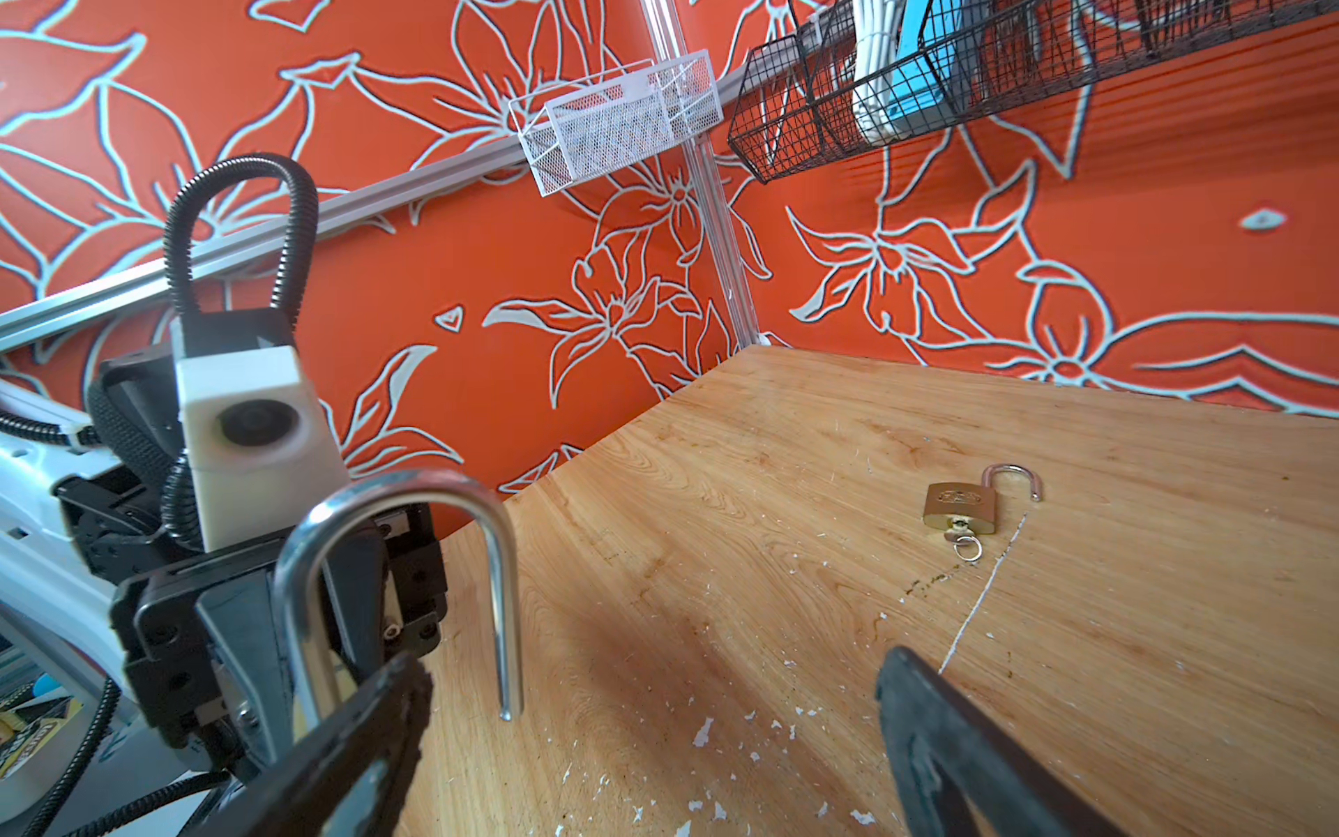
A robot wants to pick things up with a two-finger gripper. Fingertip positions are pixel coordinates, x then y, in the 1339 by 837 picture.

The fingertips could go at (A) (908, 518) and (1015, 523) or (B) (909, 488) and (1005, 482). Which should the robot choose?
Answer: A

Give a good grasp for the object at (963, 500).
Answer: [[909, 518], [1015, 519]]

